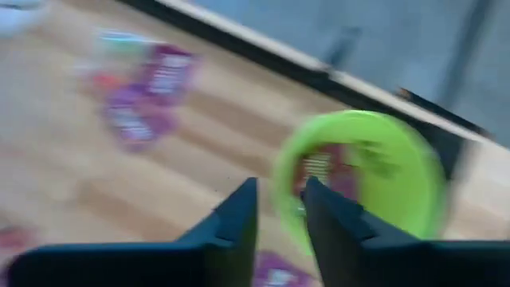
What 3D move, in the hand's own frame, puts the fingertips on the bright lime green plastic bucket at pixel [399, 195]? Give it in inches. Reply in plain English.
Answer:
The gripper should go 5.6 inches right, 3.7 inches down and 5.8 inches forward.
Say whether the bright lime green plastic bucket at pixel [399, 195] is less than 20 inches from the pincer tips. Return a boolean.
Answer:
True
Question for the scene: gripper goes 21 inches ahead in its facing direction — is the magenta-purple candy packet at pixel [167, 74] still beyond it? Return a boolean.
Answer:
False
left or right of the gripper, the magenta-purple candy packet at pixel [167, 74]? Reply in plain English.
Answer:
left
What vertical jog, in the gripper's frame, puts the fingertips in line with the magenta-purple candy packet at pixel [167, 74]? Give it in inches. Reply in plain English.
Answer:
Moving 0.8 inches up aligns it.
